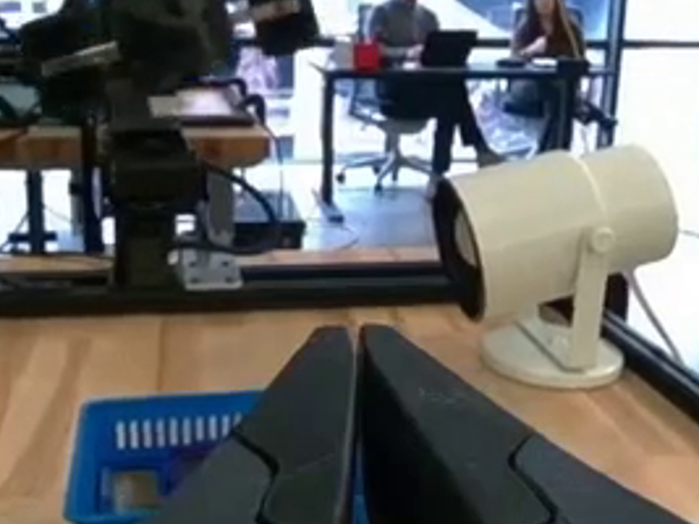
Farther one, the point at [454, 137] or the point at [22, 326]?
point at [454, 137]

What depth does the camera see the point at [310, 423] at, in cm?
7.8

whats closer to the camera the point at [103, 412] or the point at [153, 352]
point at [103, 412]

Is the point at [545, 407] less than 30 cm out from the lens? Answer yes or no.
no

